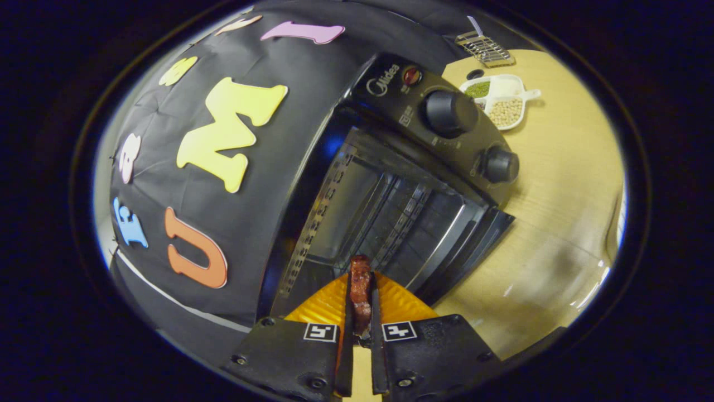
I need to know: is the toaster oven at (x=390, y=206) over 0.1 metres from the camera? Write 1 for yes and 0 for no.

1

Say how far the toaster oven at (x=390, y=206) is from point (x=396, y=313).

Approx. 0.211 metres

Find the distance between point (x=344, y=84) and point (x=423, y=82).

Approx. 0.452 metres

